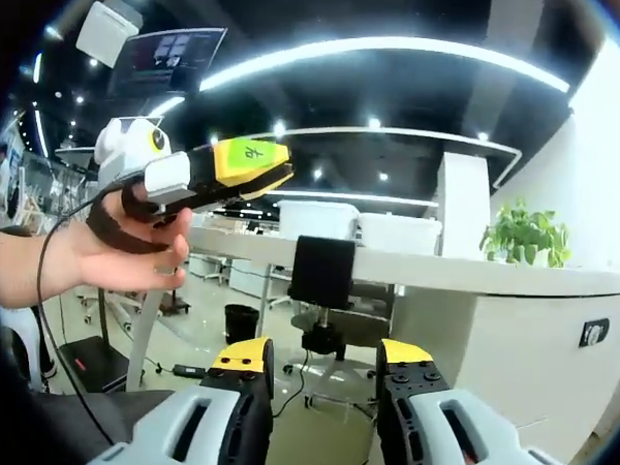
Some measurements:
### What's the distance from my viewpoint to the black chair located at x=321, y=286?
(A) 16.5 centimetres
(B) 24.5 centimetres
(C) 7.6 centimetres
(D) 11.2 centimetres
(A)

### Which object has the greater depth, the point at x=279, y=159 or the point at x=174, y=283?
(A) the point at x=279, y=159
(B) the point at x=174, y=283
(B)

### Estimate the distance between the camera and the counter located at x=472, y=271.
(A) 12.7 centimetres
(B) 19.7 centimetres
(A)

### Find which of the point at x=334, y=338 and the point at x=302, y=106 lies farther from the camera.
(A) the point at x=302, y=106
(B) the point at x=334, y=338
(A)

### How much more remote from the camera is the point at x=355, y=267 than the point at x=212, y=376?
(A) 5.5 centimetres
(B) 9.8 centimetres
(B)

